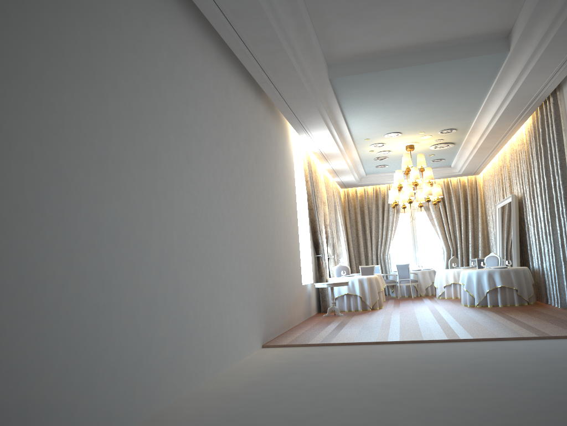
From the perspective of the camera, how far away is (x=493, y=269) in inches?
441

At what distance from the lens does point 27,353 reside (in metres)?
2.85

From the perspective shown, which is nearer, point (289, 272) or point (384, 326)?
point (384, 326)

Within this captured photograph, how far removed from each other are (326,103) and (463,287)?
573cm

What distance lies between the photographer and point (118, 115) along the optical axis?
4046 millimetres

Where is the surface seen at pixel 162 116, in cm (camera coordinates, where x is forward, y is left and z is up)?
(484, 119, 95)

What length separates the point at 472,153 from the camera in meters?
14.2

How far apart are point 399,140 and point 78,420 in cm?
1115

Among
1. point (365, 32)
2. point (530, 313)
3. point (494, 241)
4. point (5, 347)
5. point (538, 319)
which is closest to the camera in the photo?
point (5, 347)

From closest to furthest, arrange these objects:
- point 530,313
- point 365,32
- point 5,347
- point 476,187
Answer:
1. point 5,347
2. point 365,32
3. point 530,313
4. point 476,187

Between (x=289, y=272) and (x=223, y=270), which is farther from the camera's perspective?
(x=289, y=272)

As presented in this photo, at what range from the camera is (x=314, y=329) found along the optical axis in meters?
8.97

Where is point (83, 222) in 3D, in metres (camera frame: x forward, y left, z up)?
(3.47, 1.41, -0.07)

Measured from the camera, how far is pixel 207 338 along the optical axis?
543cm

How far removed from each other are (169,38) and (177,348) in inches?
124

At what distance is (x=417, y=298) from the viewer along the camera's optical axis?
50.4 feet

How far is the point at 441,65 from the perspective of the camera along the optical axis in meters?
8.18

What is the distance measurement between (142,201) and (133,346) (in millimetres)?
1231

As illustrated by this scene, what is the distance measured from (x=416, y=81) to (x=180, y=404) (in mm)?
6857

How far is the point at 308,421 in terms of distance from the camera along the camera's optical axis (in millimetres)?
3665

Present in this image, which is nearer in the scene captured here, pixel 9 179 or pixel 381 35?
pixel 9 179

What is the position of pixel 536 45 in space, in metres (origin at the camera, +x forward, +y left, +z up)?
(7.19, -3.71, 2.44)

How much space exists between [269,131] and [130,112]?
505 cm
